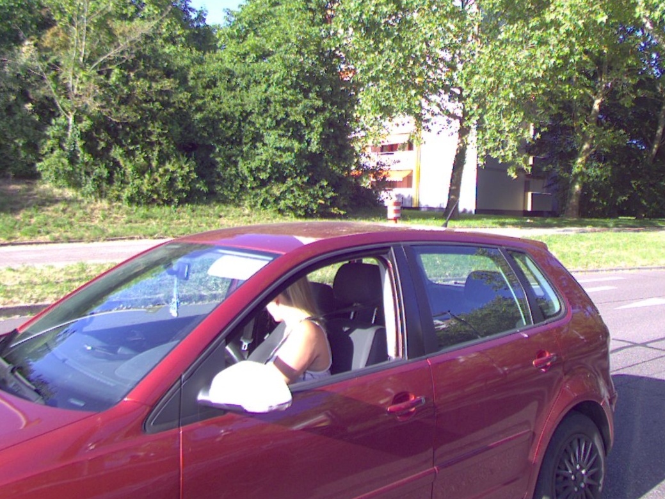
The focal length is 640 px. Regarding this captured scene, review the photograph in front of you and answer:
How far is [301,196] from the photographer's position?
22.1 metres

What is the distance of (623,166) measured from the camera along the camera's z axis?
1519 inches

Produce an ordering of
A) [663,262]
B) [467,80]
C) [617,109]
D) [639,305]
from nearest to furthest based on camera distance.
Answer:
[639,305], [663,262], [467,80], [617,109]

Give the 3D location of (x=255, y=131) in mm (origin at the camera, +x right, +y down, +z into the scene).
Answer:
(-2725, -4005, 22221)

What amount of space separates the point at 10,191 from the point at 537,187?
43.2 metres

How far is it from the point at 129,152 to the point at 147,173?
3.22 feet

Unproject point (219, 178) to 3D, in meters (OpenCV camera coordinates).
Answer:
(-3.88, -2.35, 21.77)

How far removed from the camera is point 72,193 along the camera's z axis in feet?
61.7

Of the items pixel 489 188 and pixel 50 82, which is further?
pixel 489 188

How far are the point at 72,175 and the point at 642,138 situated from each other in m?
41.0

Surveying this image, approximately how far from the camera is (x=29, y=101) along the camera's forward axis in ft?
65.0

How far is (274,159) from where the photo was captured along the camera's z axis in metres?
22.5

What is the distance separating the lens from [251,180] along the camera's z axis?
21.8 meters

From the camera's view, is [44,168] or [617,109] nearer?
[44,168]

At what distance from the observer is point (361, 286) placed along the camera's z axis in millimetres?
4130

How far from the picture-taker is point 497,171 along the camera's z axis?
46.4 m

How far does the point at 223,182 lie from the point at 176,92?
10.7ft

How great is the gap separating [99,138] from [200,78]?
4.34 meters

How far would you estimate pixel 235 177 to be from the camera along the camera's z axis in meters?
21.9

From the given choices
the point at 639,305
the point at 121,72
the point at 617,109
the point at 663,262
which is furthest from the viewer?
the point at 617,109

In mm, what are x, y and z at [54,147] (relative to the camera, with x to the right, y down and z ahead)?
(-8542, -3026, 19416)

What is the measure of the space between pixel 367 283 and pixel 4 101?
18.9 metres

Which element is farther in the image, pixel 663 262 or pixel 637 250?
pixel 637 250
